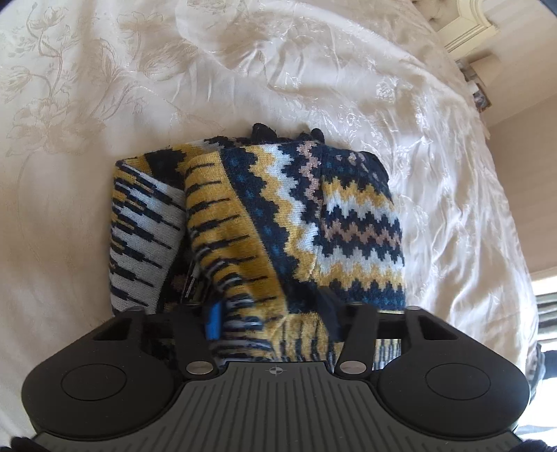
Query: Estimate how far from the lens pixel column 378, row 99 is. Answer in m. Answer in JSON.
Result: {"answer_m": 0.349}
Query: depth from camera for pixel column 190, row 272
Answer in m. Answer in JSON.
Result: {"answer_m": 0.149}
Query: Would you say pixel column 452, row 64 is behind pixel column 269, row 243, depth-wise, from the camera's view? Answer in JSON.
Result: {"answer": true}
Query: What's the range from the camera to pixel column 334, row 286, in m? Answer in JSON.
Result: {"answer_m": 0.163}
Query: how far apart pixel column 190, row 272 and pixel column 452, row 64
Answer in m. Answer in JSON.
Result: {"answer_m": 1.525}
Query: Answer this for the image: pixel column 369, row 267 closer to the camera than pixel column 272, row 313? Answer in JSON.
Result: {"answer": false}
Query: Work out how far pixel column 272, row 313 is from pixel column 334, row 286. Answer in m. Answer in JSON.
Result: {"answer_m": 0.048}
